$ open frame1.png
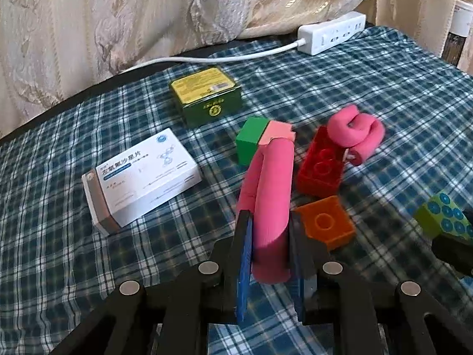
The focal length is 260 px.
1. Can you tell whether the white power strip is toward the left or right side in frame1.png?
Right
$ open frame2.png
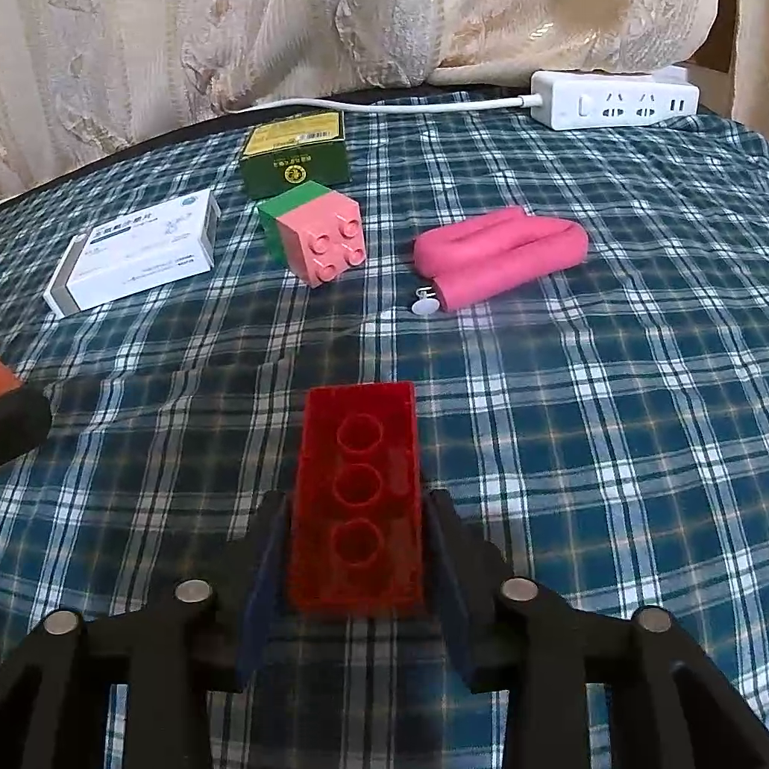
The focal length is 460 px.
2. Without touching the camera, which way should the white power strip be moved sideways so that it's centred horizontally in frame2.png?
Left
